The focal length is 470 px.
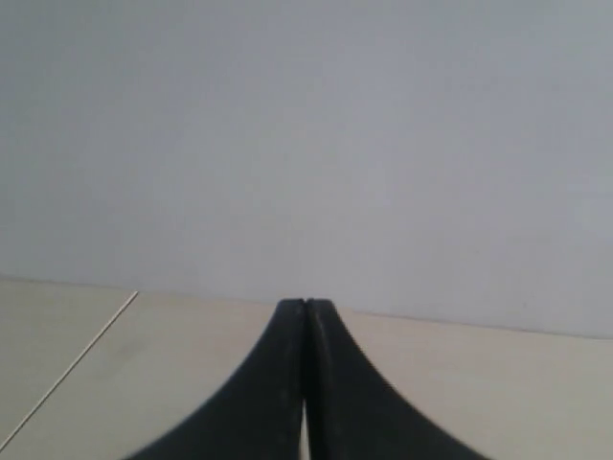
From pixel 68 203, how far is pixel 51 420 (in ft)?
1.016

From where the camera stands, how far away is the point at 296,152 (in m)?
0.636

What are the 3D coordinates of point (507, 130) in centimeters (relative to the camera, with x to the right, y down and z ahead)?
(25.4, -9.8, 59.6)

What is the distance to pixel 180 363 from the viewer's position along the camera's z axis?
618 mm

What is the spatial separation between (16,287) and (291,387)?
2.780ft

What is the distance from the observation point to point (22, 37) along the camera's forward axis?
60.8cm

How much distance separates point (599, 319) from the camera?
0.682 metres

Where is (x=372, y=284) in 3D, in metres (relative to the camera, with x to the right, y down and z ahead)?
(0.101, 0.113, 0.707)

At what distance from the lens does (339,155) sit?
2.071 ft

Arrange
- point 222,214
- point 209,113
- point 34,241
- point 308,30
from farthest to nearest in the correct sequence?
point 34,241 > point 222,214 > point 209,113 > point 308,30

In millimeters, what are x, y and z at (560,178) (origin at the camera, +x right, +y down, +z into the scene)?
(330, -39, 612)

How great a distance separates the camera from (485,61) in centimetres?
56.6

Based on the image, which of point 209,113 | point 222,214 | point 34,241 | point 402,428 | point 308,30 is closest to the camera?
point 402,428

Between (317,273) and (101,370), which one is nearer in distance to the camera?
(101,370)

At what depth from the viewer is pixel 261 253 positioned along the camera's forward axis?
0.707 m

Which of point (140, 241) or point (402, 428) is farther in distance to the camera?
point (140, 241)

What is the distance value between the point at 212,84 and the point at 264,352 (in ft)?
1.848

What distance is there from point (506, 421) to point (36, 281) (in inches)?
28.47

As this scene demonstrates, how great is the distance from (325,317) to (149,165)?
61.1cm

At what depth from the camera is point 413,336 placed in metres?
0.680

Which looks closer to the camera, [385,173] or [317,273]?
[385,173]

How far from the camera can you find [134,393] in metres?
0.568

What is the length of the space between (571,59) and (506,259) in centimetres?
26.8
